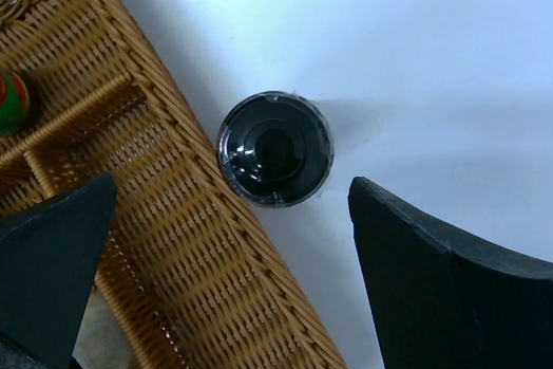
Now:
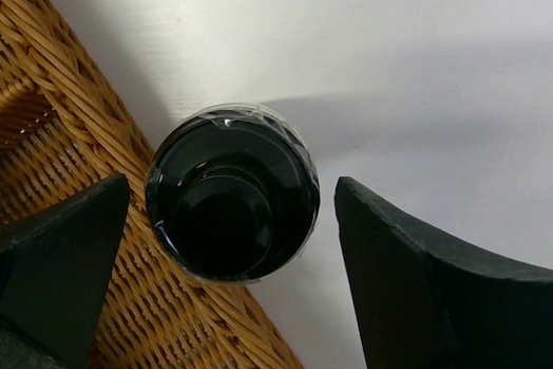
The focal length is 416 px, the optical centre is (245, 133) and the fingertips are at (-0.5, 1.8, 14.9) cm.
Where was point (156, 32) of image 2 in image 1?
[213, 46]
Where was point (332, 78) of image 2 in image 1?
[350, 85]
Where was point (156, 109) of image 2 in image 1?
[210, 104]
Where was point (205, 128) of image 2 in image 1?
[259, 101]
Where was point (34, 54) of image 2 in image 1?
[133, 55]
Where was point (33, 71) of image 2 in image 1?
[132, 67]
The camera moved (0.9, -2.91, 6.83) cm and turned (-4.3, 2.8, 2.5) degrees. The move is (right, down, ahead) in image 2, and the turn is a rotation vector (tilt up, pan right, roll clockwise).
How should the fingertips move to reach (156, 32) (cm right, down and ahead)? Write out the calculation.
Same point in image 1: (213, 46)
Lens distortion: small
Corrected for the turn = (213, 46) rotated by (4.3, -2.8, -2.5) degrees = (187, 14)
Shift in x = 187 - 156 = 31 px
Pixels from centre = 187 - 245 = -58 px
Depth = (focal length · move right - pixels from centre · move ahead) / shift = (416 · 0.9 - (-58) · 6.83) / 31 = (374.4 - (-396.14)) / 31 = 770.54 / 31 = 24.9 cm
Right of the camera = (x - centre x) · depth / focal length = (156 - 245) · 24.9 / 416 = -5.3 cm
Down from the camera = (y - centre y) · depth / focal length = (32 - 133) · 24.9 / 416 = -6.0 cm
Offset = (right, down, depth) - fingertips = (-5.3, -6.0, 24.9) - (-0.5, 1.8, 14.9) = (-4.8, -7.8, 10.0) cm
If I closed now, would that point be between the fingertips? no
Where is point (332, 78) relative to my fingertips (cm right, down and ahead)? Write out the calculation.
Same point in image 1: (350, 85)
Lens distortion: small
Corrected for the turn = (350, 85) rotated by (4.3, -2.8, -2.5) degrees = (327, 50)
Shift in y = 50 - 78 = -28 px
Pixels from centre = 50 - 133 = -83 px
Depth = (focal length · move down - pixels from centre · move ahead) / shift = (416 · (-2.91) - (-83) · 6.83) / (-28) = (-1210.56 - (-566.89)) / (-28) = -643.67 / (-28) = 23.0 cm
Right of the camera = (x - centre x) · depth / focal length = (332 - 245) · 23.0 / 416 = 4.8 cm
Down from the camera = (y - centre y) · depth / focal length = (78 - 133) · 23.0 / 416 = -3.0 cm
Offset = (right, down, depth) - fingertips = (4.8, -3.0, 23.0) - (-0.5, 1.8, 14.9) = (5.3, -4.8, 8.1) cm
If I closed now, would that point be between the fingertips? no
